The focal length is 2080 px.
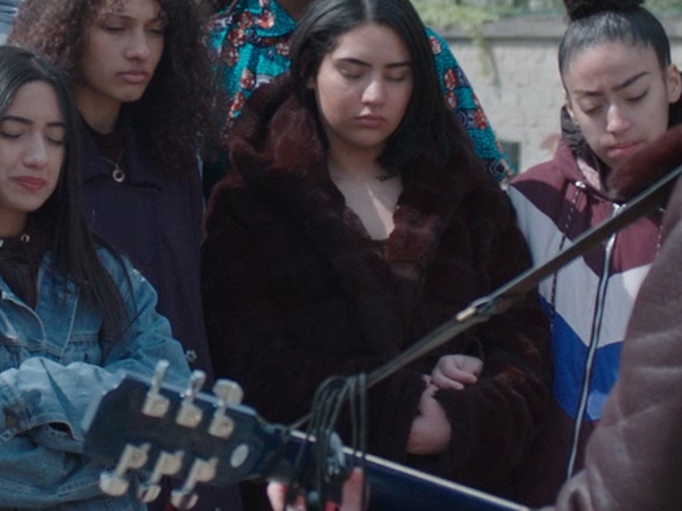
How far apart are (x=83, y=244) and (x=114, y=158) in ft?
1.31

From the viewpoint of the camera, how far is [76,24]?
426 cm

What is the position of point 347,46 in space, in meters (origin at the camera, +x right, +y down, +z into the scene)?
(0.01, -0.44, 4.32)

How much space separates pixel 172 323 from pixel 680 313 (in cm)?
220

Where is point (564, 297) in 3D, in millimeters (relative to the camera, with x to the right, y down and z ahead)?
(482, 90, 4534)

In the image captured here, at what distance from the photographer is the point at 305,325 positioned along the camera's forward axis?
4184mm

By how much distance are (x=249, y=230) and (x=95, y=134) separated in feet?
1.24

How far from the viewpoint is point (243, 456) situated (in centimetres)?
250

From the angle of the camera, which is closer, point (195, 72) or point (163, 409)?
point (163, 409)

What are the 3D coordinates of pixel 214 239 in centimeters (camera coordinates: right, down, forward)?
(-26, -3, 434)

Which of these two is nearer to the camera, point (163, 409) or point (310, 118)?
point (163, 409)

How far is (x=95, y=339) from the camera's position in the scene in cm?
391

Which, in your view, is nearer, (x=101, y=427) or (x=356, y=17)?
(x=101, y=427)

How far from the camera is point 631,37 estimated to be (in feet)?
15.4

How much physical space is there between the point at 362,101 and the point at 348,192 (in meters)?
0.21

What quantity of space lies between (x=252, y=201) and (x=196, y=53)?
0.34m

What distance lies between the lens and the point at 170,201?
169 inches

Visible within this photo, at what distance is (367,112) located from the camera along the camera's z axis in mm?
4309

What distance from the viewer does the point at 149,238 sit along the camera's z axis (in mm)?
4210

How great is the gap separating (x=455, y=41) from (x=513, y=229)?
12678 mm

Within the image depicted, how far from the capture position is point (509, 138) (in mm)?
16702
